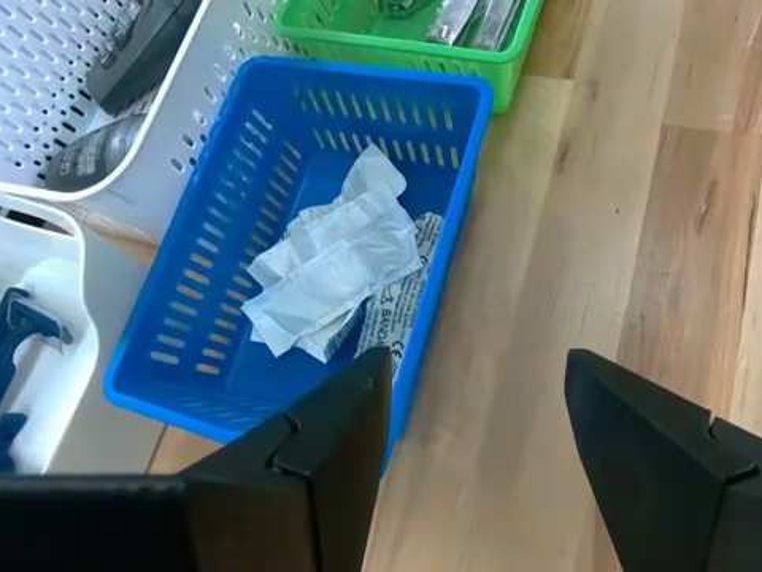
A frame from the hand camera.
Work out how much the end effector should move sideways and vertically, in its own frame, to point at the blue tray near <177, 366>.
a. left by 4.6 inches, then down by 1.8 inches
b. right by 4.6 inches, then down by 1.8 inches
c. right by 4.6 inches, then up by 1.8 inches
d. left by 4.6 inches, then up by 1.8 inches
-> a.
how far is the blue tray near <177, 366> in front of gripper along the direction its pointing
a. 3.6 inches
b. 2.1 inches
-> a.
